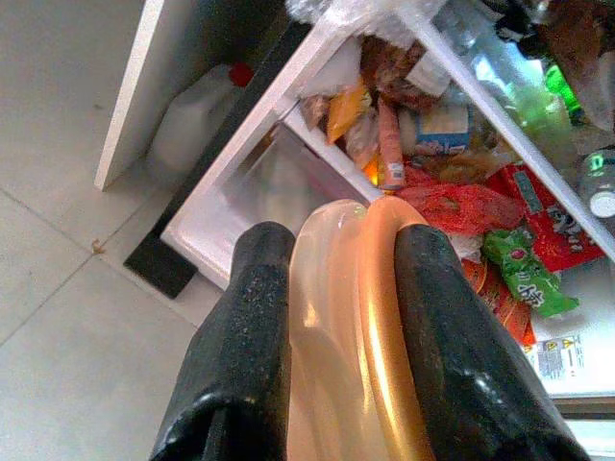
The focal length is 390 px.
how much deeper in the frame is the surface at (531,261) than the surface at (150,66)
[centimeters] 12 cm
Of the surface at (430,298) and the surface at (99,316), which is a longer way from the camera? the surface at (99,316)
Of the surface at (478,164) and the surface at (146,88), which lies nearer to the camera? the surface at (146,88)
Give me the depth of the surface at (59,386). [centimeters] 60 cm
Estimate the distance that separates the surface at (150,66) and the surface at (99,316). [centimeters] 42 cm
